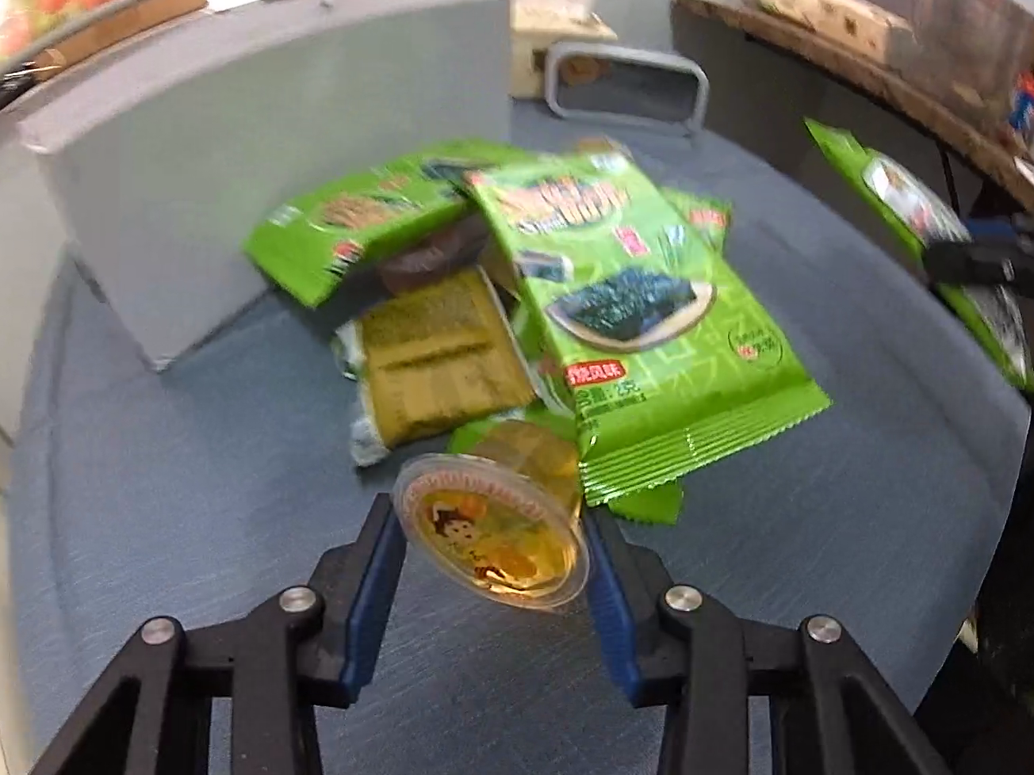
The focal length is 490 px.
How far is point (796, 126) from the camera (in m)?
0.954
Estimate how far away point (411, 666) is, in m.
0.131
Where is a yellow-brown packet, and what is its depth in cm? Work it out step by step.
Position in the image: (437, 364)
Endpoints: (357, 389), (511, 331)
Size in the image = sqrt((511 - 357)^2 + (389 - 331)^2) = 165 px
Real size ≈ 6.2 cm
Distance from the camera = focal length * real size / size in the image = 490 * 6.2 / 165 = 18.4 cm
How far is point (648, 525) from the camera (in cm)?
16.2
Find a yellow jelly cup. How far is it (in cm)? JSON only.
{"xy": [500, 538], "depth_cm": 10.3}
